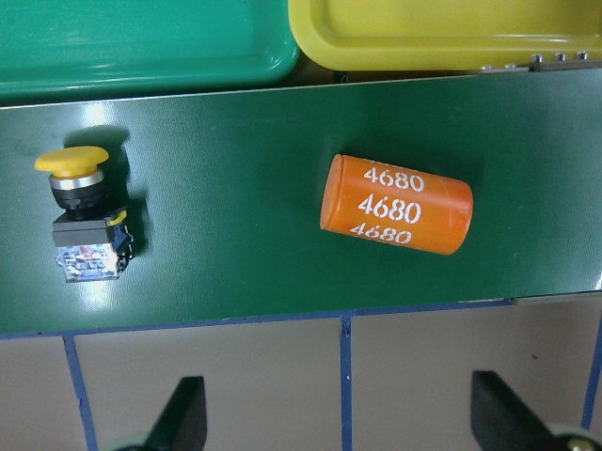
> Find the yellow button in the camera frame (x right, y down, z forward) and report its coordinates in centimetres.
-13.0, -3.6, 24.6
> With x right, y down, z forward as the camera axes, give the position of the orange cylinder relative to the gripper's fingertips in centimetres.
2.8, -7.1, 8.2
